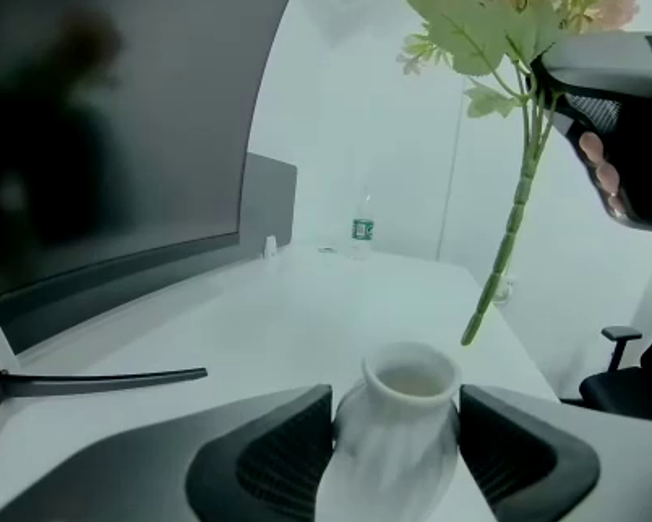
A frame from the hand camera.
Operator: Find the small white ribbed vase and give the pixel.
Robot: [393, 453]
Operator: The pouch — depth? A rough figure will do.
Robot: pouch not found
